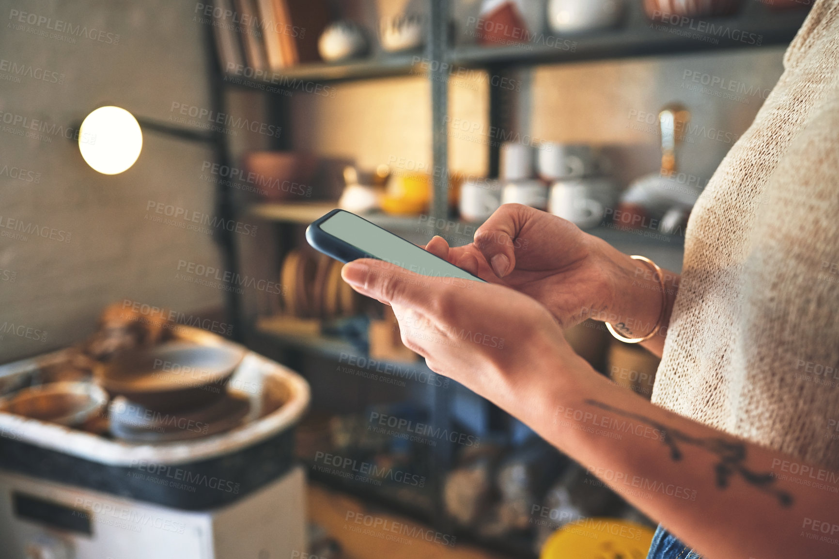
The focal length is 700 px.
the white ceramic mug at column 582, row 200 depth value:
39.6 in
the smartphone at column 375, row 245 → the gold bangle bracelet at column 660, row 314 length:
10.4 in
camera-to-gold bangle bracelet at column 660, row 314 distance:
24.2 in
point-to-point distance the white ceramic mug at column 582, row 200–the point at column 165, row 187:
32.5 in
the point at column 391, row 432 → the point at column 635, row 467 length:
40.2 in
